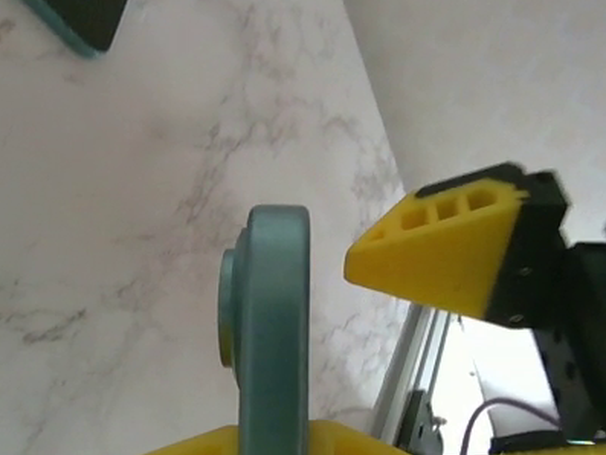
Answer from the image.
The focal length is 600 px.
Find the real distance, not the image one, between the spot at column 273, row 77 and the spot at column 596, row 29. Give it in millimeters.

It's about 330mm.

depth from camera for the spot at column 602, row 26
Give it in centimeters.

56cm, roughly.

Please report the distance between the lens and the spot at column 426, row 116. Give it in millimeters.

Maybe 644mm.

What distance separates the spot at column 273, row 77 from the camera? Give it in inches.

Its depth is about 16in.

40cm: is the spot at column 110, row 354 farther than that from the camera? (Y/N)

N

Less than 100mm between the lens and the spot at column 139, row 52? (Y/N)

N

